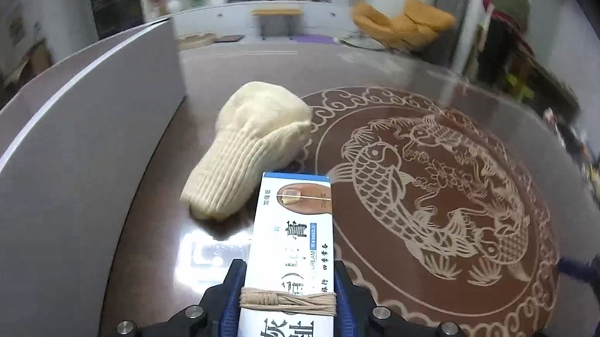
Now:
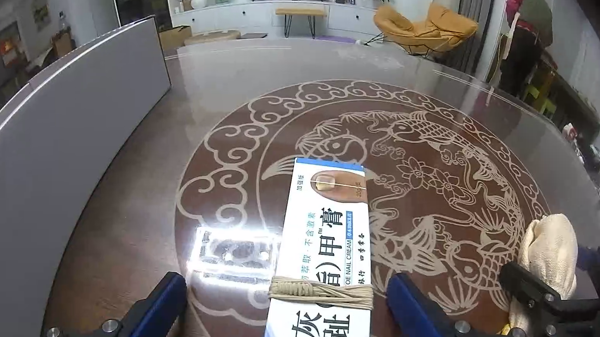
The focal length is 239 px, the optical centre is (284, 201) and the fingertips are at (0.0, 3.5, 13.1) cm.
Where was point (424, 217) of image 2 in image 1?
[454, 210]
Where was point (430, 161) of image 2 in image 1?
[448, 162]
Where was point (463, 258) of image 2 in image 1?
[486, 241]
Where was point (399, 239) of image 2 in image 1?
[441, 231]
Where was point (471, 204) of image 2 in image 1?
[484, 197]
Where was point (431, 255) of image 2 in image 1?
[465, 241]
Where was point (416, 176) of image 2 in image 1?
[441, 176]
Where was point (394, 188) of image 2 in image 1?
[428, 189]
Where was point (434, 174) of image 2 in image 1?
[454, 174]
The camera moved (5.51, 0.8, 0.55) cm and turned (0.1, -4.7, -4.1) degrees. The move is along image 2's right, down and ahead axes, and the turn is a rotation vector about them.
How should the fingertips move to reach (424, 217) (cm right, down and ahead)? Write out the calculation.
Match in image 1: (454, 210)
Lens distortion: too large to triangulate
Depth ≈ 14.1 cm
Right of the camera ≈ 9.4 cm
Down from the camera ≈ 1.0 cm
Offset = (right, down, depth) - fingertips = (9.4, 1.0, 14.1) - (0.0, 3.5, 13.1) = (9.4, -2.5, 1.0) cm
Is that point where the fingertips would close? no
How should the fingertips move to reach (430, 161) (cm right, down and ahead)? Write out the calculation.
Match in image 1: (448, 162)
Lens distortion: too large to triangulate
Depth ≈ 17.4 cm
Right of the camera ≈ 12.4 cm
Down from the camera ≈ -3.5 cm
Offset = (right, down, depth) - fingertips = (12.4, -3.5, 17.4) - (0.0, 3.5, 13.1) = (12.4, -7.0, 4.3) cm
Is that point where the fingertips would close? no
